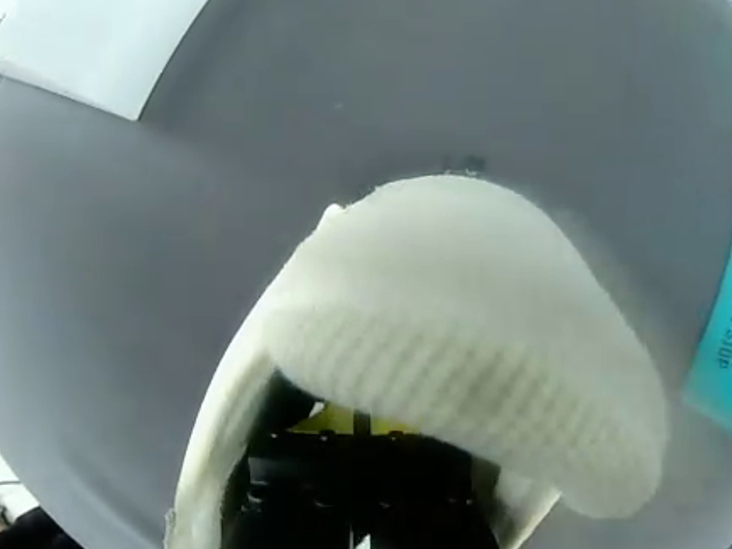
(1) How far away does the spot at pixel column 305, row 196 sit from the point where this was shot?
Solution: 13.8 centimeters.
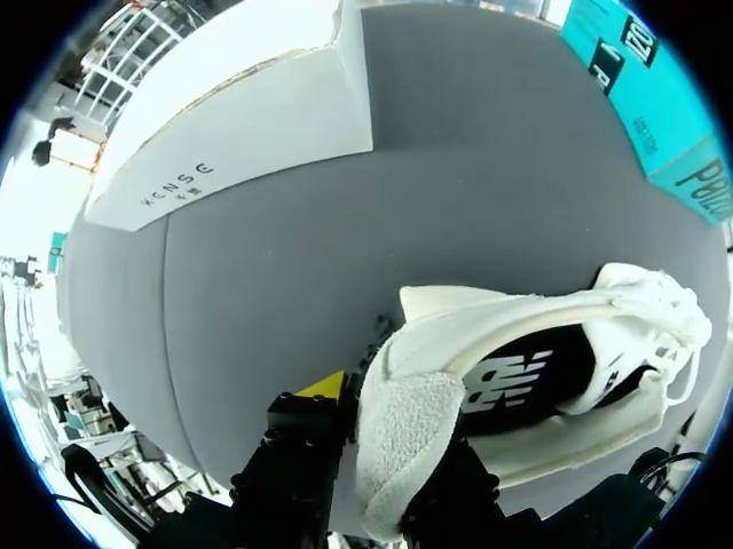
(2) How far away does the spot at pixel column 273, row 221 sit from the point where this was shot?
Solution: 17.8 centimeters.
